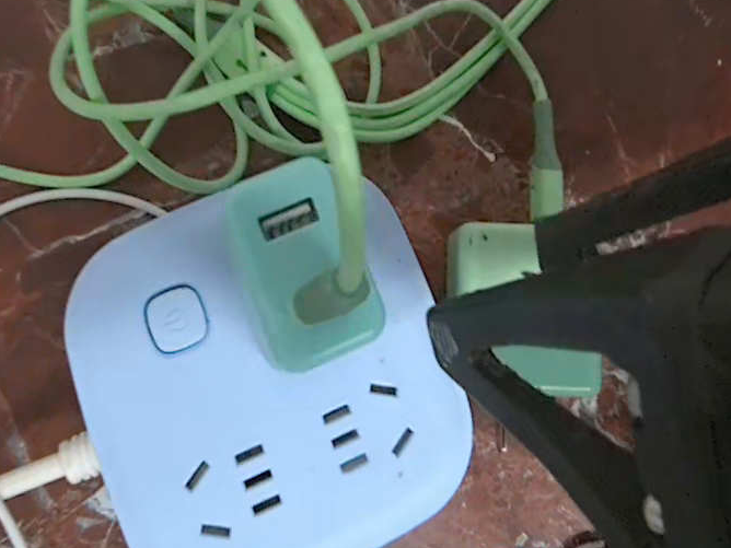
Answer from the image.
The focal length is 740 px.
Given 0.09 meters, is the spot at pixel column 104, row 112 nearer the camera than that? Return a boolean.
false
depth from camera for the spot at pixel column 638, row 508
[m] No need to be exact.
around 0.14 meters
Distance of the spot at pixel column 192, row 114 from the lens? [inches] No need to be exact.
around 9 inches
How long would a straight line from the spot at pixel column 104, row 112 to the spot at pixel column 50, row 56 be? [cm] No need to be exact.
around 3 centimeters
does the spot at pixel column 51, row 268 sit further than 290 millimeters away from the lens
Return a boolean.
false
